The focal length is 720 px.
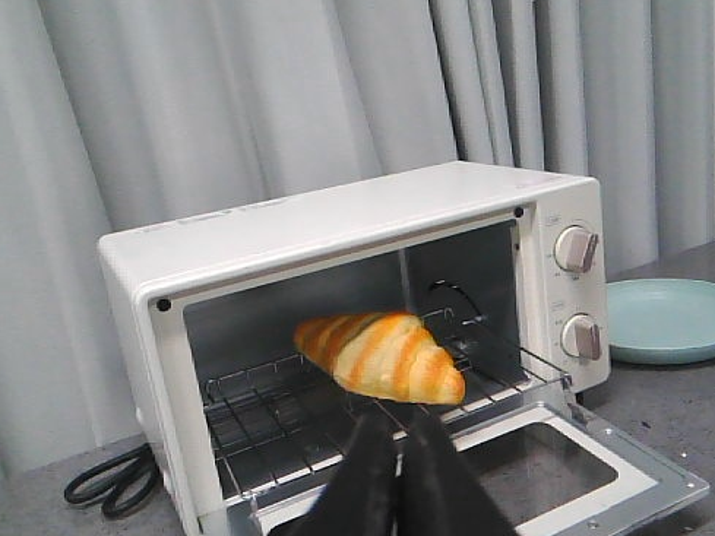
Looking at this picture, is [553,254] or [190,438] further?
[553,254]

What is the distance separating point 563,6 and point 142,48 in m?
0.482

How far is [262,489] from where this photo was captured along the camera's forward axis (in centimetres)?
50.2

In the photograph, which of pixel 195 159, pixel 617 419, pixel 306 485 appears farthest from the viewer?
pixel 195 159

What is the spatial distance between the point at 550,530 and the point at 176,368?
247 millimetres

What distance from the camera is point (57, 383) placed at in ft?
2.242

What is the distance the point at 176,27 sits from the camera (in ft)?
2.195

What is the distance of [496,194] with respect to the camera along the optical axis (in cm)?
53.6

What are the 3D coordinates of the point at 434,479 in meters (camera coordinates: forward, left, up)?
(0.088, -0.009, -0.026)

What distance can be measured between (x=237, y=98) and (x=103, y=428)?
0.344 meters

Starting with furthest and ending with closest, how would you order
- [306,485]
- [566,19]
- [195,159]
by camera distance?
1. [566,19]
2. [195,159]
3. [306,485]

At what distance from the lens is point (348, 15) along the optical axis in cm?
74.7

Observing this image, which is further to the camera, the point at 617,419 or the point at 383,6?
the point at 383,6

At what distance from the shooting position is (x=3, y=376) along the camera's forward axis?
667mm

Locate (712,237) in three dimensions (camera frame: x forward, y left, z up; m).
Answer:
(1.033, -0.523, 0.045)

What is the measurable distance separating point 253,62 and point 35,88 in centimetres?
19.6

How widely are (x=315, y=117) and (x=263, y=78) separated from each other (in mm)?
63

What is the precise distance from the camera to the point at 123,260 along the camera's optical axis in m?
0.514

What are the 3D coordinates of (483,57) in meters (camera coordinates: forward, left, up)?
(0.813, -0.144, 0.241)

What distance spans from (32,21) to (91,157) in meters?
0.121

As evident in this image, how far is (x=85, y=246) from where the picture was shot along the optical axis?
2.169 ft

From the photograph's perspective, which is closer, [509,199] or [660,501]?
[660,501]

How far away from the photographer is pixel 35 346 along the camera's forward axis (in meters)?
0.671
